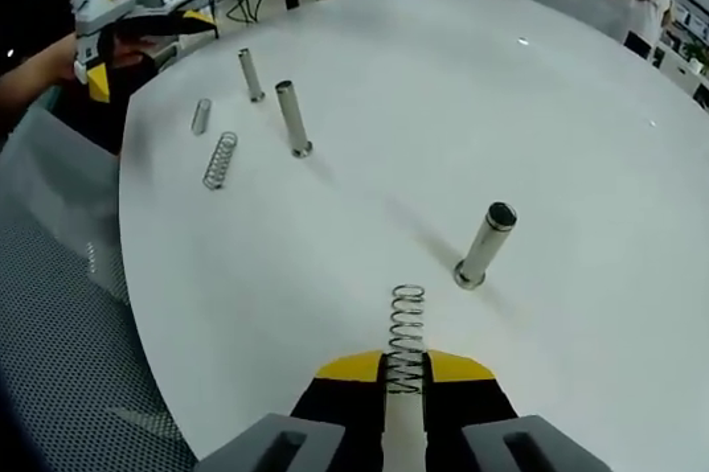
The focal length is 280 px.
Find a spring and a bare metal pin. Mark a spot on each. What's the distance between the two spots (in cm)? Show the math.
Spring: at (405, 354), depth ≈ 12.5 cm
Bare metal pin: at (287, 101), depth ≈ 15.5 cm
Difference in the image plane ≈ 16.0 cm
Depth difference = 15.5 - 12.5 = 3.0 cm
Distance = √(difference in the image plane² + depth difference²) = √(16.0² + 3.0²) = 16.3 cm
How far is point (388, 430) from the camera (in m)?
0.106
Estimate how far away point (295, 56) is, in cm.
30.0
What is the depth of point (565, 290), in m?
0.141
